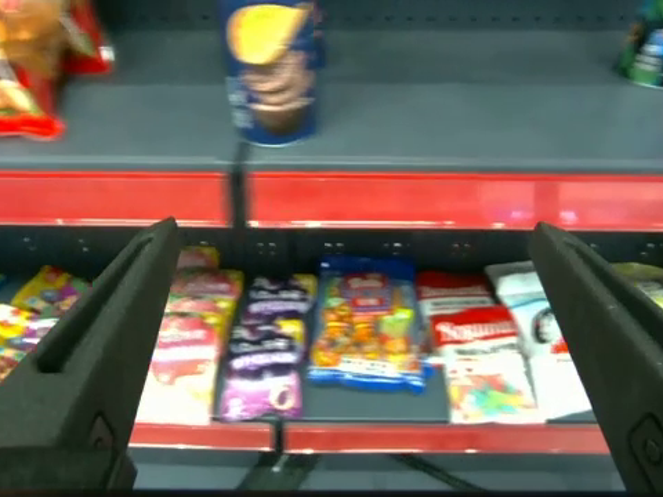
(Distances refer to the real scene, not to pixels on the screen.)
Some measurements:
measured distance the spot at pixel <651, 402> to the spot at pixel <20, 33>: 468 mm.
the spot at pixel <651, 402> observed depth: 81 mm.
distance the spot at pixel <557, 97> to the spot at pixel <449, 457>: 777 mm.
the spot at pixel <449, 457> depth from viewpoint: 937 mm.
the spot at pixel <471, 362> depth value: 647 mm.
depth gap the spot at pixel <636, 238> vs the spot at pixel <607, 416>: 678 mm.
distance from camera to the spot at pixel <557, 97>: 410 mm.
